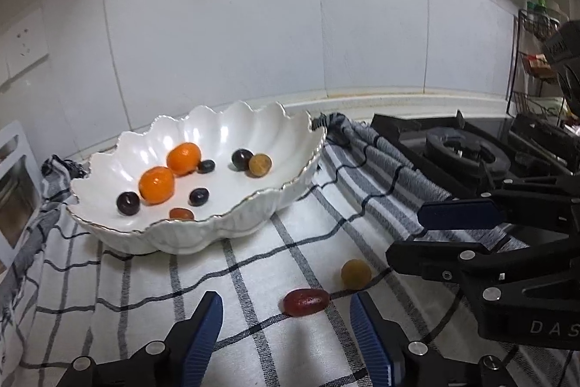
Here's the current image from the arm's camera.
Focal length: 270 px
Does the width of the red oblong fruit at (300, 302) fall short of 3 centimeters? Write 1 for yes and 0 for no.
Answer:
1
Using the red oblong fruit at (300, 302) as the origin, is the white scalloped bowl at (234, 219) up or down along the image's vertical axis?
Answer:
Up.
